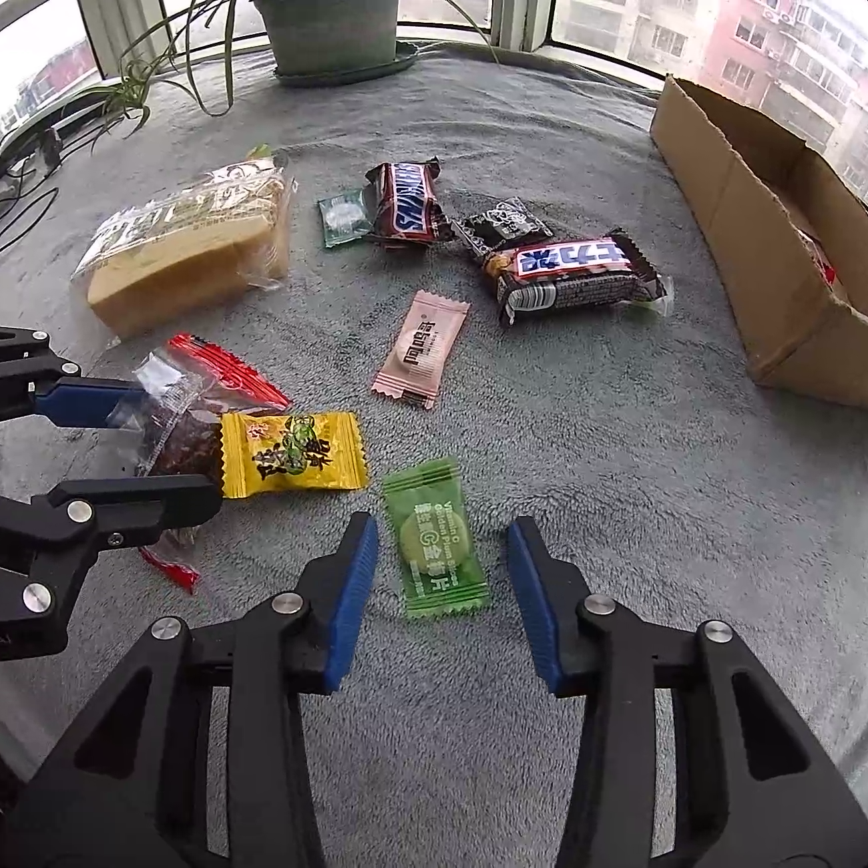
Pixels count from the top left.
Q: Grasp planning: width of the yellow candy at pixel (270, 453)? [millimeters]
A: 23 millimeters.
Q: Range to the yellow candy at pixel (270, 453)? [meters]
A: 0.116 meters.
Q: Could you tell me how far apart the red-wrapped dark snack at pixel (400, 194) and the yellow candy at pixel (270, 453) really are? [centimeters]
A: 12.5 centimeters.
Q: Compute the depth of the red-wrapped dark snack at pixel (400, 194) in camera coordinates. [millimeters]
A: 164 millimeters.
